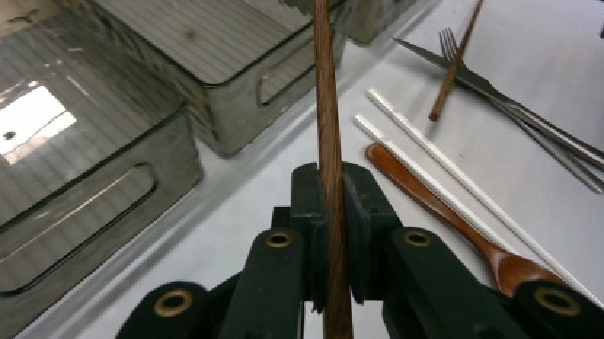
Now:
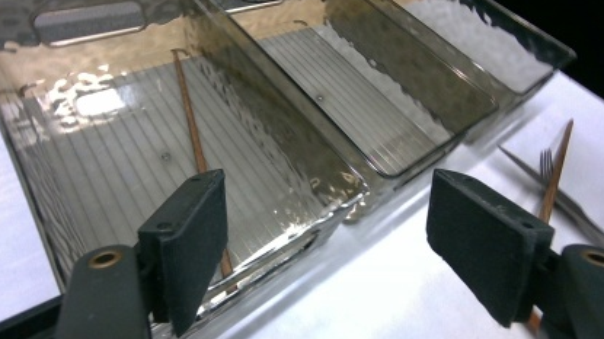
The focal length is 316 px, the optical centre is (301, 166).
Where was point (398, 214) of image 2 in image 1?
[286, 134]
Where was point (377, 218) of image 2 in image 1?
[262, 144]
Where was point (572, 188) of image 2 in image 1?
[483, 65]
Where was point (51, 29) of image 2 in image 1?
out of view
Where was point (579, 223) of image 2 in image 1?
[488, 97]
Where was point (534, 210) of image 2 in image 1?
[442, 96]
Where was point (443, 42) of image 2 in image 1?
out of view
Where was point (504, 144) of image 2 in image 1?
[406, 37]
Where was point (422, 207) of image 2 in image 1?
[314, 121]
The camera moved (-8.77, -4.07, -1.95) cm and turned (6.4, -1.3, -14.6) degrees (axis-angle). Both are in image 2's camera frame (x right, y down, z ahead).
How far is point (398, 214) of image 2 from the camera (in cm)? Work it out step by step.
Same point in image 1: (286, 134)
Lens distortion: small
Without the rotation = (286, 134) rotated by (-6.4, 1.3, 14.6) degrees = (297, 167)
Parallax in x = 297 − 398 = -101 px
Pixels from centre = 297 − 301 = -4 px
Depth = (focal length × move right − pixels from centre × move ahead) / parallax = (316 × (-8.77) − (-4) × (-1.95)) / (-101) = (-2771.32 − 7.8) / (-101) = -2779.12 / (-101) = 27.5 cm
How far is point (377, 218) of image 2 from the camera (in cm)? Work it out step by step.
Same point in image 1: (262, 144)
Lens distortion: small
Without the rotation = (262, 144) rotated by (-6.4, 1.3, 14.6) degrees = (272, 171)
Parallax in x = 272 − 377 = -105 px
Pixels from centre = 272 − 301 = -29 px
Depth = (focal length × move right − pixels from centre × move ahead) / parallax = (316 × (-8.77) − (-29) × (-1.95)) / (-105) = (-2771.32 − 56.55) / (-105) = -2827.87 / (-105) = 26.9 cm
